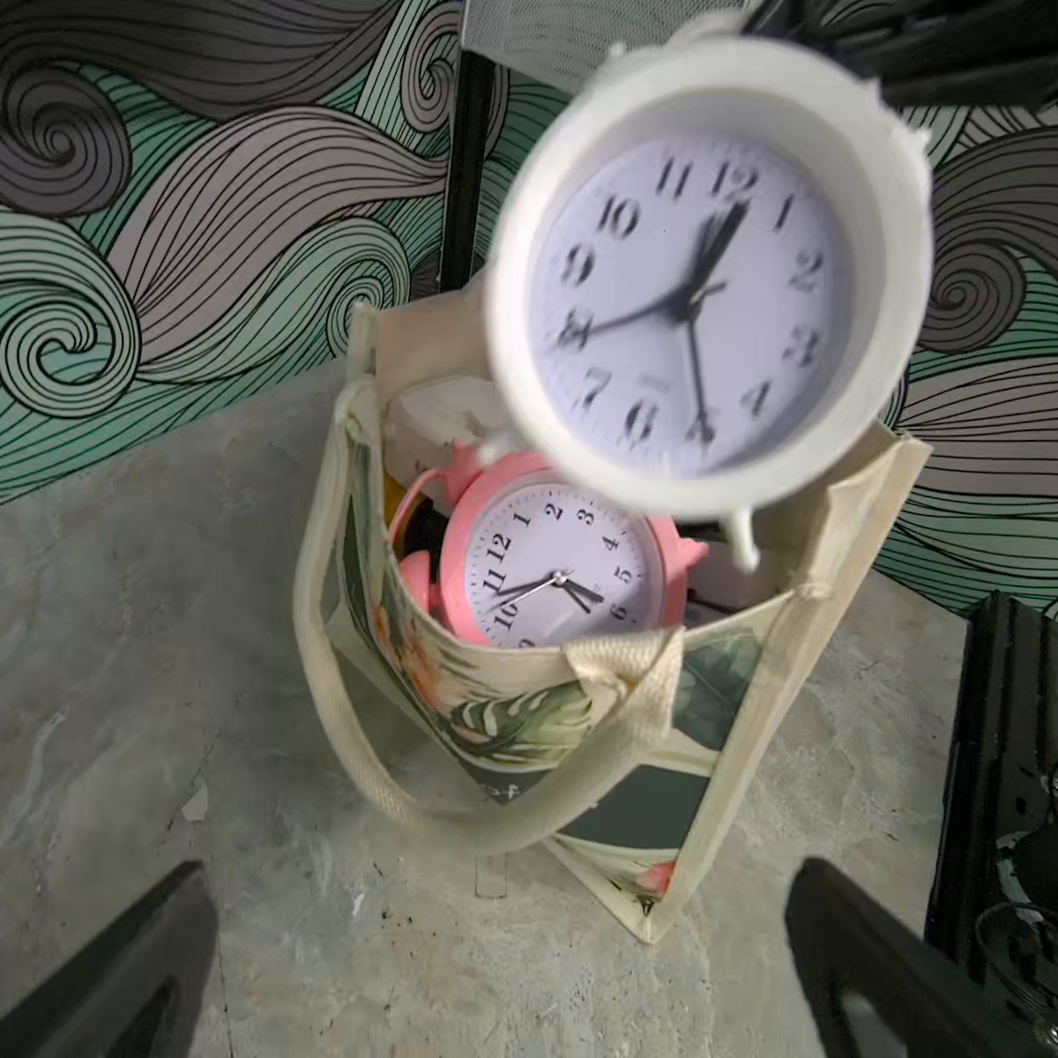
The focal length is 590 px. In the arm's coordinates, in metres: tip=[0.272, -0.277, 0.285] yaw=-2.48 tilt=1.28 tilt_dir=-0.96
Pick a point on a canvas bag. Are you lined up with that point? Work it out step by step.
Canvas bag: at (718, 734)
Spot straight below the gripper: below the image
Error right in the image ≈ 0.104 m
Error up in the image ≈ 0.088 m
Image right, in the arm's axes = (cos(yaw), sin(yaw)) = (cos(-2.48), sin(-2.48)) = (-0.789, -0.614)
Image up, in the arm's axes = (-sin(yaw), cos(yaw)) = (0.614, -0.789)
Move = error right × image right + error up × image up = 0.104 × (-0.789, -0.614) + 0.088 × (0.614, -0.789) = (-0.028, -0.133) m
New position = tip + move = (0.272, -0.277) + (-0.028, -0.133) = (0.244, -0.410) m
Length of the move = √((-0.028)² + (-0.133)²) = 0.136 m
Lined up (within 0.02 m)? 0.136 ≥ 0.02, so no
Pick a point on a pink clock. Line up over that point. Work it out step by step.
Pink clock: at (556, 568)
Spot straight below the gripper: below the image
Error right in the image ≈ 0.037 m
Error up in the image ≈ 0.146 m
Image right, in the arm's axes = (cos(yaw), sin(yaw)) = (cos(-2.48), sin(-2.48)) = (-0.789, -0.614)
Image up, in the arm's axes = (-sin(yaw), cos(yaw)) = (0.614, -0.789)
Move = error right × image right + error up × image up = 0.037 × (-0.789, -0.614) + 0.146 × (0.614, -0.789) = (0.060, -0.138) m
New position = tip + move = (0.272, -0.277) + (0.060, -0.138) = (0.332, -0.415) m
Length of the move = √(0.060² + (-0.138)²) = 0.150 m
Lined up to begin with (within 0.02 m)? 0.150 ≥ 0.02, so no
